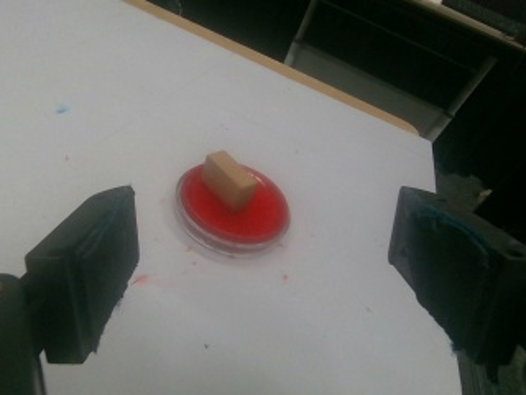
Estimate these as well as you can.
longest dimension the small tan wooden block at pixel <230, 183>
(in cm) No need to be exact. 4 cm.
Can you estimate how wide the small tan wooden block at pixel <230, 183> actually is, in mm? 24 mm.
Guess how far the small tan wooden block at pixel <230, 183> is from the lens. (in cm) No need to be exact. 22 cm.
